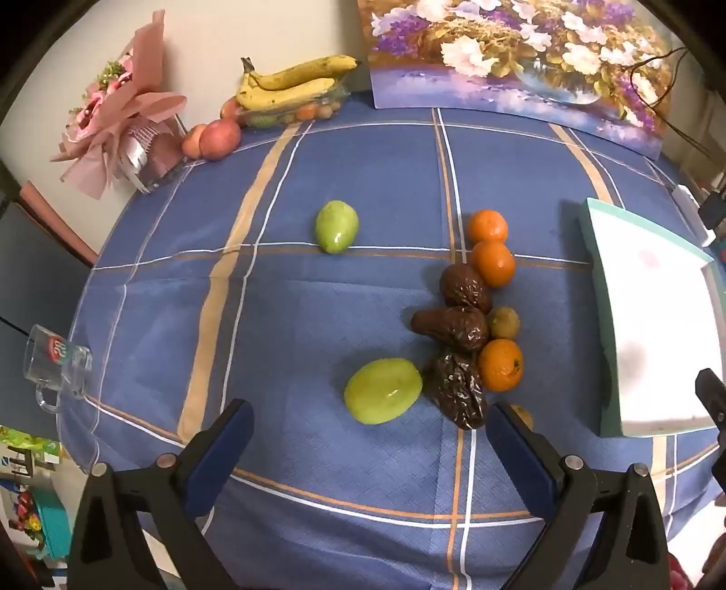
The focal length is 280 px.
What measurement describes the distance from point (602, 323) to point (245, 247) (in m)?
0.343

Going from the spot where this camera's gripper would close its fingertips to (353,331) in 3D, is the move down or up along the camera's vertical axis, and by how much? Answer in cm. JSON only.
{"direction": "up", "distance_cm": 2.5}

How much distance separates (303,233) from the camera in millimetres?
258

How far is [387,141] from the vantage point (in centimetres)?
30.1

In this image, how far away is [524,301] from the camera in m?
0.200

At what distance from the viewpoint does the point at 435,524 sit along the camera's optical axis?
14.5 cm

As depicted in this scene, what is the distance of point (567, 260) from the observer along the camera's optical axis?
207 mm

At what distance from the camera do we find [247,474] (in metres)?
0.176

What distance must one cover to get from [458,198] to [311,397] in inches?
8.96

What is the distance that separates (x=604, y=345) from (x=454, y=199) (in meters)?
0.194

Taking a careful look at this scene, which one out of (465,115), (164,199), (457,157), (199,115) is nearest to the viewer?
(457,157)

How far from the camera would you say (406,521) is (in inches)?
5.88

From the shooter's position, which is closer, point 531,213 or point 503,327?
point 503,327

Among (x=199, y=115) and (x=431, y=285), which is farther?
(x=199, y=115)

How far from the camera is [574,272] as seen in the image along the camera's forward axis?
0.202 m

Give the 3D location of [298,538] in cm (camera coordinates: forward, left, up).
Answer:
(15.1, 4.9, -15.9)

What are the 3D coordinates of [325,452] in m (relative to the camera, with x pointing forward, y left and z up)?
(0.179, 0.029, -0.094)

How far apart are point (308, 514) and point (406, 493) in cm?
7.2

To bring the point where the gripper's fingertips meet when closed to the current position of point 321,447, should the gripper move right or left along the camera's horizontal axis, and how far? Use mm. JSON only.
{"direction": "left", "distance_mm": 32}

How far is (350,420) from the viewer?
18.6 centimetres

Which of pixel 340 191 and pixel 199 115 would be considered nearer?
pixel 340 191

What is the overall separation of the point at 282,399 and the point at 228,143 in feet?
1.327

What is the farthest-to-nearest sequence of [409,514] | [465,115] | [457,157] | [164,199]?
1. [164,199]
2. [465,115]
3. [457,157]
4. [409,514]

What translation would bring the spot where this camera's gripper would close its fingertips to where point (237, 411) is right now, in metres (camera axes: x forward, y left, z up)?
(-0.042, 0.046, 0.001)

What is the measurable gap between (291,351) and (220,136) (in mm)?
378

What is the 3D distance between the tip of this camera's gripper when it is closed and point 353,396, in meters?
0.038

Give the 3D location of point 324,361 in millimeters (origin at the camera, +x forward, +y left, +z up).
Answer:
(206, 32, -32)
